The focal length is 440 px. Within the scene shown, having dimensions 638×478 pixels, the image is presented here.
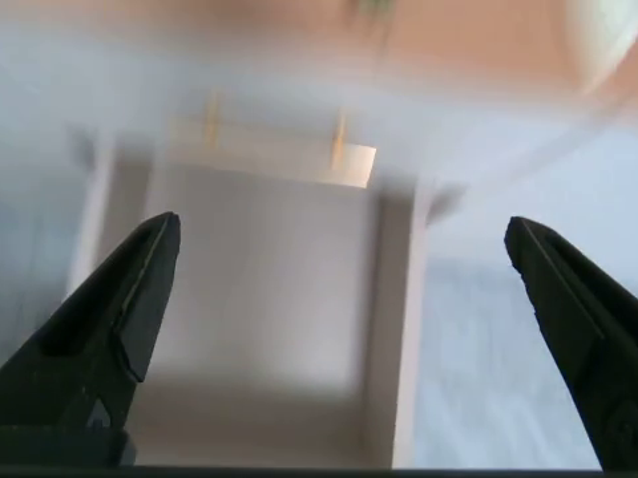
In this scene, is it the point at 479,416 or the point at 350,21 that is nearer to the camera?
the point at 350,21

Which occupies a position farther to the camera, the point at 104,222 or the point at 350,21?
the point at 104,222

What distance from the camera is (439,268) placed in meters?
0.918

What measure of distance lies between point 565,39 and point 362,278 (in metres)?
0.416

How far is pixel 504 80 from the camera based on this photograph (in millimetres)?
187

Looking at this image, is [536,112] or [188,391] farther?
[188,391]

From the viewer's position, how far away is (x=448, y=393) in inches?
35.54

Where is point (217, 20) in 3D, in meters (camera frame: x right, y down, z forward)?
(-0.040, -0.087, 0.171)

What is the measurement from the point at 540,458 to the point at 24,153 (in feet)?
3.409

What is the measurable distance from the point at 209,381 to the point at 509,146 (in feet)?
1.520

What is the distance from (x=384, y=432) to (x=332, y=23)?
0.442 meters

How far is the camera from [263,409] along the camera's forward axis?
563mm

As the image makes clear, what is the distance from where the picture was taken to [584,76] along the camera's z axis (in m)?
0.193

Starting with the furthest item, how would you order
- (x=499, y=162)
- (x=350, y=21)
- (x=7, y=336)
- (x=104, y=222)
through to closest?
(x=7, y=336) → (x=104, y=222) → (x=499, y=162) → (x=350, y=21)

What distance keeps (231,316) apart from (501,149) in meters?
0.409

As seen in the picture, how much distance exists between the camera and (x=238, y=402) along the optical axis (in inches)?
22.04

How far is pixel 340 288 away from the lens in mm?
579

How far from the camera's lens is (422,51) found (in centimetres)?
18.2

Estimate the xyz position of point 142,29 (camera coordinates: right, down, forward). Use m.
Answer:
(-0.070, -0.083, 0.170)

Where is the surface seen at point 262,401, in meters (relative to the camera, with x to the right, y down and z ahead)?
(-0.073, 0.211, 0.563)

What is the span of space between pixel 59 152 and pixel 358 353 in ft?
1.359

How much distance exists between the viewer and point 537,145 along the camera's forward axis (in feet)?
0.805

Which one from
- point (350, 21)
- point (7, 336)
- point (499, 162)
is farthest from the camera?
point (7, 336)
